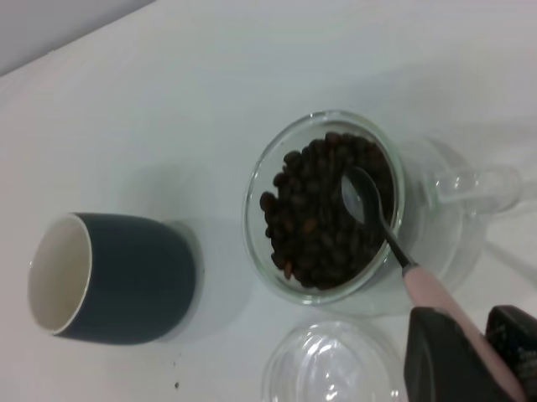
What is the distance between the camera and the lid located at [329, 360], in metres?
0.301 m

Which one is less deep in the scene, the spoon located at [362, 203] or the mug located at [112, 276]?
the spoon

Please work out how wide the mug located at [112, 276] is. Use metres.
0.115 m

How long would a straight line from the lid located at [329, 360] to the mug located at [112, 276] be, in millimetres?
144 mm

